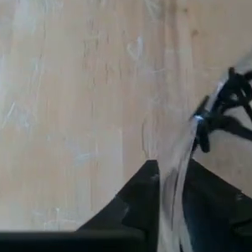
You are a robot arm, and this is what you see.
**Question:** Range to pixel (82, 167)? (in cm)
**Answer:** 16.1 centimetres

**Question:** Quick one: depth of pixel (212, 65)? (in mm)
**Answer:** 150 millimetres

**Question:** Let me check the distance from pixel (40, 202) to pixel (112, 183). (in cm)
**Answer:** 4.7 centimetres

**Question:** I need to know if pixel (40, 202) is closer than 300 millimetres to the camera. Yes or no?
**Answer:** yes

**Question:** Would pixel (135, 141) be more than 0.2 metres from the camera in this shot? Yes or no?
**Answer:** no

